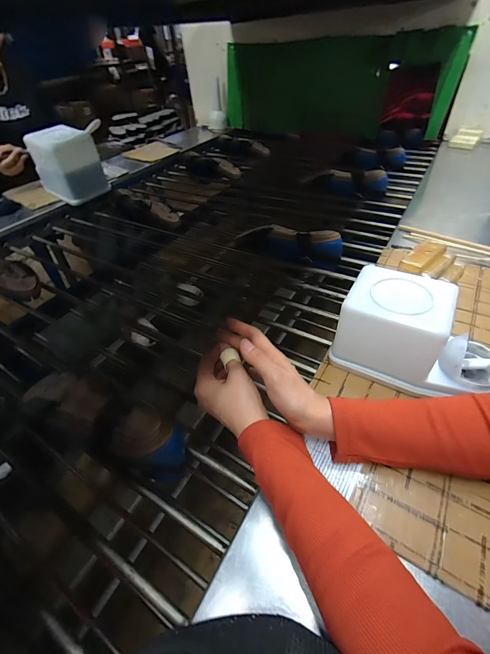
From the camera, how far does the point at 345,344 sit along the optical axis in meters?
0.37

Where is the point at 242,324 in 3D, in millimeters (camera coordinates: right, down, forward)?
(-3, -3, 352)

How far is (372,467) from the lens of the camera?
1.002ft

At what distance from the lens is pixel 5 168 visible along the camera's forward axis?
945mm

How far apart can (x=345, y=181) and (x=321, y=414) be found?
32.25 inches

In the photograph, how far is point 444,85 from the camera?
1042 mm

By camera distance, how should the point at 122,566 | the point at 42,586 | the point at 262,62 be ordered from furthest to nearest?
the point at 262,62 > the point at 42,586 > the point at 122,566

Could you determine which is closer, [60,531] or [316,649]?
[316,649]

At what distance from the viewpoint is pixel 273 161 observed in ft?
4.01

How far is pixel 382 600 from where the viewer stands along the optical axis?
0.20 m

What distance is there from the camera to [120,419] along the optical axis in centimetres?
34.5

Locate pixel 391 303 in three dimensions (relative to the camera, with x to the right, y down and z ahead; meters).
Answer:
(0.163, -0.026, 0.331)

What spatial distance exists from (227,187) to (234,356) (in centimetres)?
89.3

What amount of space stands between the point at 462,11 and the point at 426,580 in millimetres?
1438

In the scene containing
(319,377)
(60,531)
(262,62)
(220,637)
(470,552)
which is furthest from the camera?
(262,62)

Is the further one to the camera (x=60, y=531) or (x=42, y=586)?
(x=60, y=531)

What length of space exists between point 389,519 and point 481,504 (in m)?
0.09

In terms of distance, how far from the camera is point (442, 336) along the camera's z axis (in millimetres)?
297

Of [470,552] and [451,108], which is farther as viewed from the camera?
[451,108]

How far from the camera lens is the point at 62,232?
0.92 m

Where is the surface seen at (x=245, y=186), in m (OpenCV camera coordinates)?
(0.003, -0.488, 1.031)

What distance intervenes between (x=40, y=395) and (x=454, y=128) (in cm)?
147.8

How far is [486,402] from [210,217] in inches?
32.38
